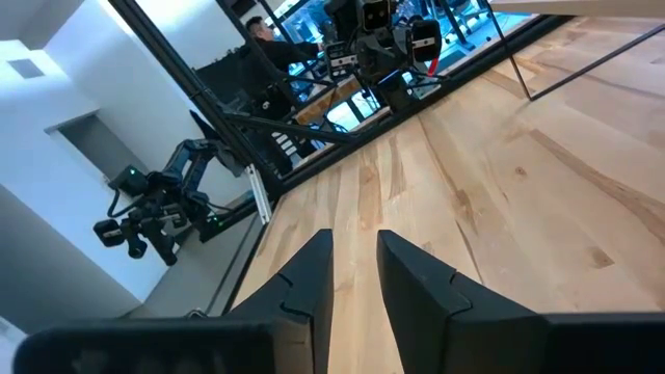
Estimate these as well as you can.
**Question:** farther from camera: the point at 364,213 or the point at 618,95? Tell me briefly.
**Answer:** My answer is the point at 364,213.

**Question:** What is the distance between the camera and the point at 418,135? Tell me briefly.
**Answer:** 625 millimeters from the camera.

**Question:** quick q: the point at 63,282 under 2000 millimeters from the cam?
**Answer:** No.

**Question:** So how far away from us is the point at 22,45 in this picture? Tell me briefly.
**Answer:** Estimated at 3704 millimeters.

**Question:** Measure how much further back the point at 647,274 is relative to the point at 382,251. Tell me briefly.
**Answer:** Around 113 millimeters deeper.

